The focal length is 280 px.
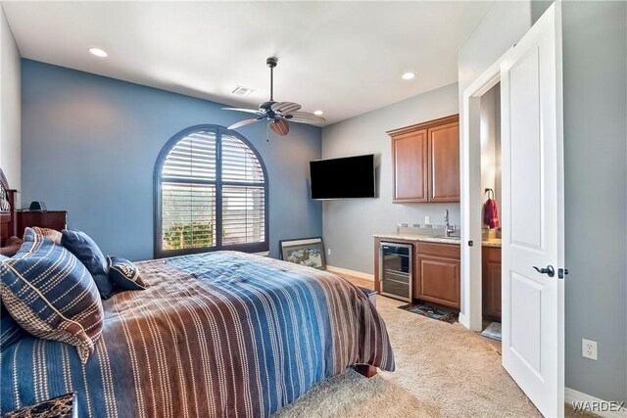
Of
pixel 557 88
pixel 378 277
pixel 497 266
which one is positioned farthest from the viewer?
pixel 378 277

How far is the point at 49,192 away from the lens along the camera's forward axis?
327cm

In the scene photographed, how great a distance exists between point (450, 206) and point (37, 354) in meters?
4.16

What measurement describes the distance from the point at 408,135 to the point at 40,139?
458 centimetres

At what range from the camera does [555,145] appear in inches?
62.1

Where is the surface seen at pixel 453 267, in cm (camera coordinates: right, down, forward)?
(167, 70, 339)

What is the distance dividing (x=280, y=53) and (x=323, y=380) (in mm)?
3138

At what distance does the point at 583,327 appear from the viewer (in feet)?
5.92

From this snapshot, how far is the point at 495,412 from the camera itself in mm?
1773

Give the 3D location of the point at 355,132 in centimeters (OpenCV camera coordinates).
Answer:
(78, -143, 532)

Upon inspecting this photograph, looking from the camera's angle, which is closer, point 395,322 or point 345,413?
point 345,413

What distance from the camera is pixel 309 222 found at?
5.77 meters

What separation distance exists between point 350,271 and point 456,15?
4.14 meters

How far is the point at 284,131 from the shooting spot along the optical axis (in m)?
3.32

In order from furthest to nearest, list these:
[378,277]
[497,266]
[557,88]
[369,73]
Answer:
[378,277] → [369,73] → [497,266] → [557,88]

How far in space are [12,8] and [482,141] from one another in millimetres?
4795

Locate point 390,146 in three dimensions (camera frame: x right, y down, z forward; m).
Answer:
(1.27, -1.03, 4.69)

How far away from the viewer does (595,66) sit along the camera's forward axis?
178cm

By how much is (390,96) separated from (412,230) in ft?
6.87

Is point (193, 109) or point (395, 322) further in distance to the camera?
point (193, 109)

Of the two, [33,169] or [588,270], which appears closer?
[588,270]

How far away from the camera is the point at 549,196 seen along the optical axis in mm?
1641

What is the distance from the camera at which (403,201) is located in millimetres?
4258
